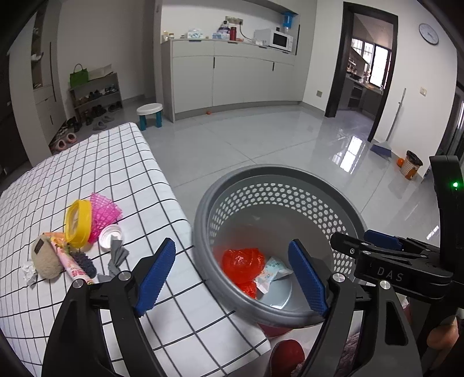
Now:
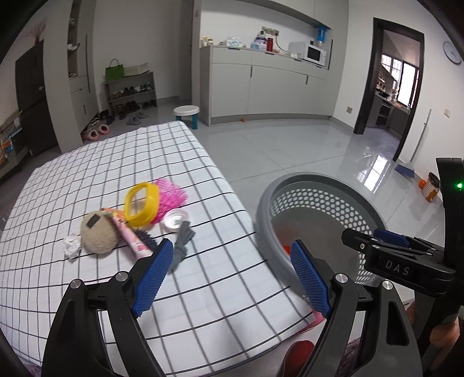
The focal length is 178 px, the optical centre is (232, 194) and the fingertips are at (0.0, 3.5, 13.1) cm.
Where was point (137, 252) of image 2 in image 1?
[72, 277]
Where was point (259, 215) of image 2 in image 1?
[195, 224]
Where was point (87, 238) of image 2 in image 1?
[36, 264]
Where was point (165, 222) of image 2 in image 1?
[101, 241]
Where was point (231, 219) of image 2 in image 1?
[167, 231]
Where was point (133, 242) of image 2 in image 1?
[68, 268]
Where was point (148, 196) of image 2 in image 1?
[80, 216]
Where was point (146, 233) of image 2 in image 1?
[84, 254]
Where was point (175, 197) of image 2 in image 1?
[108, 212]
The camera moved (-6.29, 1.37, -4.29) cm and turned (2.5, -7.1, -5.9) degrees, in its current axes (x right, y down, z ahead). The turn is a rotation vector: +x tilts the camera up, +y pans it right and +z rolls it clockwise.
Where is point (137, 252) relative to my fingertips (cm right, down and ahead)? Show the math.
Same point in image 1: (72, 277)
Lens distortion: too large to triangulate
Depth ≈ 18.7 cm
Right of the camera ≈ -11.6 cm
Down from the camera ≈ 7.1 cm
Offset = (right, down, depth) - fingertips = (-11.6, 7.1, 18.7) - (0.0, 3.5, 13.1) = (-11.6, 3.6, 5.6) cm
Would the fingertips close on that exact spot? no
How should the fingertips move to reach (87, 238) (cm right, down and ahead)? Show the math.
Same point in image 1: (36, 264)
Lens distortion: too large to triangulate
Depth ≈ 18.6 cm
Right of the camera ≈ -20.8 cm
Down from the camera ≈ 6.3 cm
Offset = (right, down, depth) - fingertips = (-20.8, 6.3, 18.6) - (0.0, 3.5, 13.1) = (-20.8, 2.8, 5.5) cm
Would the fingertips close on that exact spot? no
